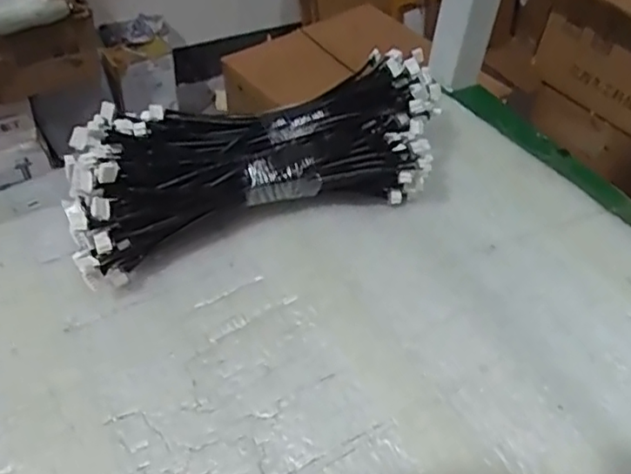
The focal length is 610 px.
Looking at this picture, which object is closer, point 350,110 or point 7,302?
point 7,302

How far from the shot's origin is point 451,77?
636 mm

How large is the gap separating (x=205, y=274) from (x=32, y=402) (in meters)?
0.132

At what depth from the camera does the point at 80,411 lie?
35.4 centimetres

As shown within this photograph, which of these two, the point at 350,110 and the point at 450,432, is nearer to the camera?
the point at 450,432

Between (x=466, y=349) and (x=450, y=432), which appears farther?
(x=466, y=349)

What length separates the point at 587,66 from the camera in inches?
60.88

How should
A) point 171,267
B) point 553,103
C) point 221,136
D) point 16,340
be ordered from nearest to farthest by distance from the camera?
point 16,340, point 171,267, point 221,136, point 553,103

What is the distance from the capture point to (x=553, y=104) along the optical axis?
65.42 inches

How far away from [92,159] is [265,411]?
0.197 m

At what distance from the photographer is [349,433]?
35.4 centimetres

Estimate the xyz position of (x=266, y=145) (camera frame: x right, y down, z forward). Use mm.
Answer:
(-39, -73, 485)

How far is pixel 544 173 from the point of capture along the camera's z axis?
53.6 centimetres

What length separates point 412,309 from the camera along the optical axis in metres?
0.425

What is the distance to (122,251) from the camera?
404 mm

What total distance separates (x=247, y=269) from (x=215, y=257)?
25mm

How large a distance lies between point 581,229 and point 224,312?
28.8 cm

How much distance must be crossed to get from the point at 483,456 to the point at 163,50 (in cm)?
179.1

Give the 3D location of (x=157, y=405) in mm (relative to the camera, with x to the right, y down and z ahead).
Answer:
(-92, 98, 355)

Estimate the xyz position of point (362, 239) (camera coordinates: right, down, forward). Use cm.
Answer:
(3.6, 0.2, 46.7)

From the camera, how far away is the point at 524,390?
0.382 m

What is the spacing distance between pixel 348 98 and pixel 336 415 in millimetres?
268

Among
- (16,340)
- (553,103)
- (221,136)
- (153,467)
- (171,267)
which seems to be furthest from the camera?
(553,103)
